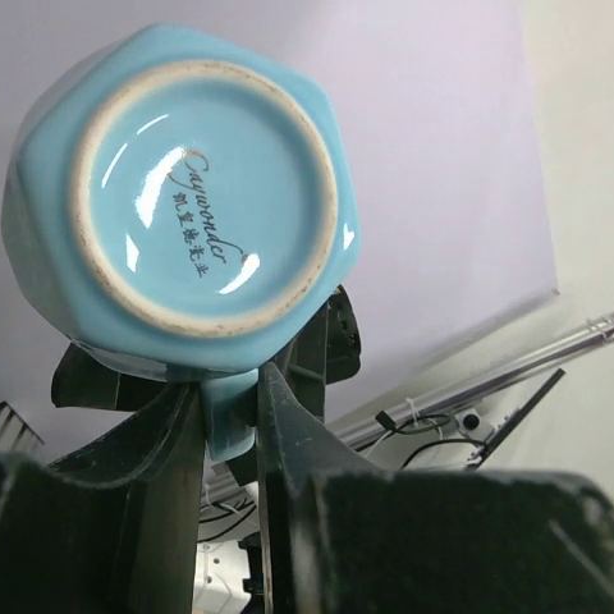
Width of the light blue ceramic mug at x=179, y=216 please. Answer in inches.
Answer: about 2.6 inches
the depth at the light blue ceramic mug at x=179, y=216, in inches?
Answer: about 3.7 inches
